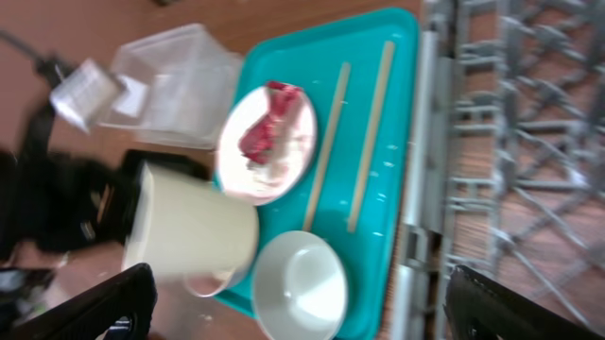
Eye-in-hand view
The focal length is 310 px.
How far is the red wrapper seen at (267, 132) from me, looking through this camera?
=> It's roughly 390 mm from the lens.
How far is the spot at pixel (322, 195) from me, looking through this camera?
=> It's roughly 386 mm from the lens.
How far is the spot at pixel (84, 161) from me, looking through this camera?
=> It's roughly 199 mm from the lens.
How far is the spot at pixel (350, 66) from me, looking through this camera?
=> It's roughly 416 mm from the lens.
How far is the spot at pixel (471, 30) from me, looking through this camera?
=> It's roughly 328 mm from the lens.
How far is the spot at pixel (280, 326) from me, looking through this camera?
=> It's roughly 337 mm from the lens.
